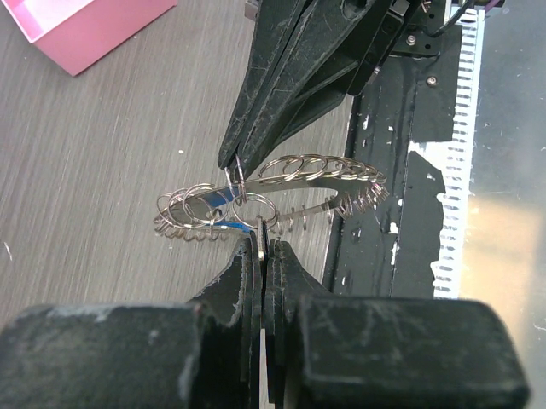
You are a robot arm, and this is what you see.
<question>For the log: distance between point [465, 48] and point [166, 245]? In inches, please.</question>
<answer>around 16.3 in</answer>
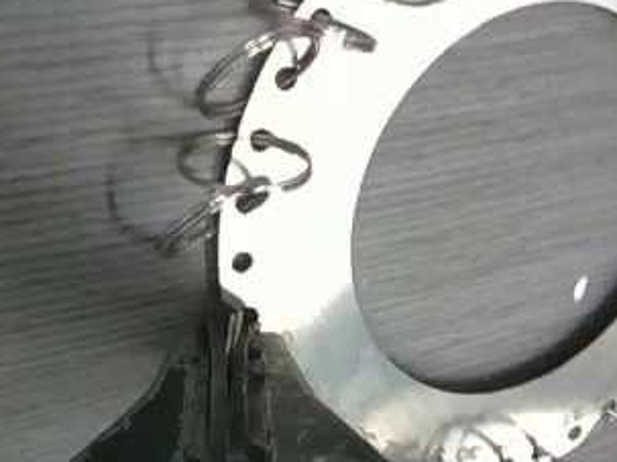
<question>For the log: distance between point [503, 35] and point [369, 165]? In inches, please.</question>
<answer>around 1.5 in</answer>
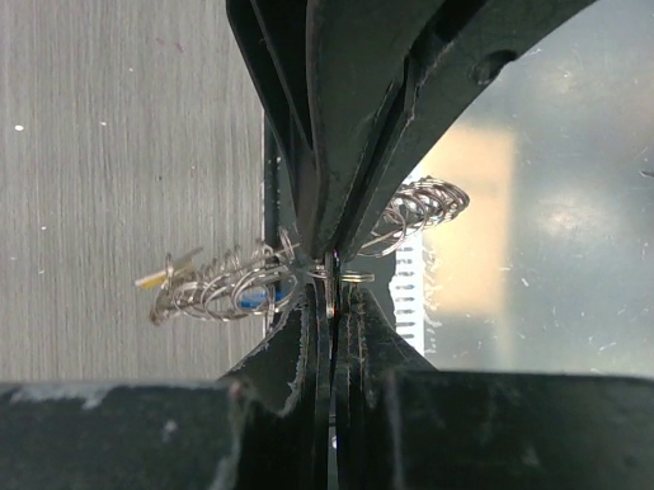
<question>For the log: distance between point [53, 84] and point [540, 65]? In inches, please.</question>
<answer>around 16.8 in</answer>
